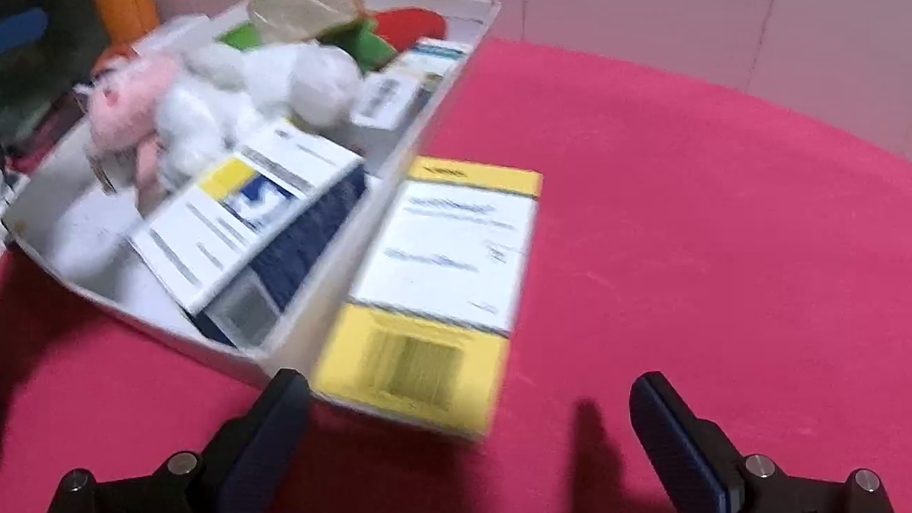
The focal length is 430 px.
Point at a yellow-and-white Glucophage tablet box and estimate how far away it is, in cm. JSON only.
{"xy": [418, 343], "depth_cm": 13.4}
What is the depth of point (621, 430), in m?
0.135
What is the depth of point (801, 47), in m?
0.238
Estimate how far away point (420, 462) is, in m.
0.130
